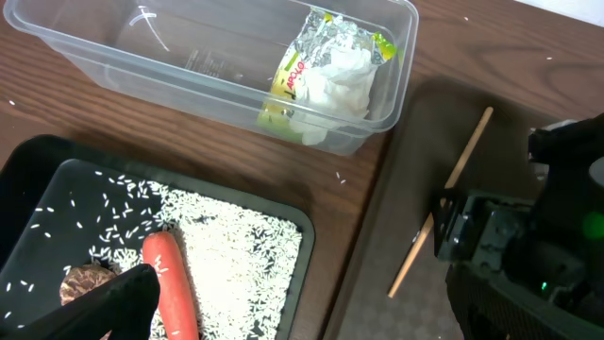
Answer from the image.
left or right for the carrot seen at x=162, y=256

The answer is left.

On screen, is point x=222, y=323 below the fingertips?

Yes.

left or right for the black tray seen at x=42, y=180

The answer is left.

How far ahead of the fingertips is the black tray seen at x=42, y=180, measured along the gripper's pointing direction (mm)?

The black tray seen at x=42, y=180: 181 millimetres.

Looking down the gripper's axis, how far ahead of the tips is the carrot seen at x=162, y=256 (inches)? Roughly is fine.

5 inches along the approach axis.

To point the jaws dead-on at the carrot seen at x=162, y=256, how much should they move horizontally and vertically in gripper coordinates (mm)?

The in-plane displacement from the gripper axis to the carrot seen at x=162, y=256 amounts to 118 millimetres left and 105 millimetres down.

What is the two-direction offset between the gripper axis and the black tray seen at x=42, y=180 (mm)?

It's 246 millimetres left and 62 millimetres down in the gripper's frame.

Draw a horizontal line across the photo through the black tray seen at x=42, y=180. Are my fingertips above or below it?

In the photo, the fingertips are below the black tray seen at x=42, y=180.

